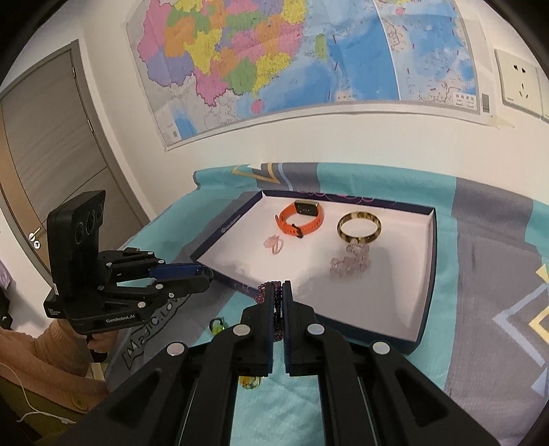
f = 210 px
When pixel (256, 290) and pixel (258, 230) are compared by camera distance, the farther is pixel (258, 230).
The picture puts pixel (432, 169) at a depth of 257 mm.
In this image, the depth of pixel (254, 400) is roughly 148 mm.
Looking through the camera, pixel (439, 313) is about 152 mm away.
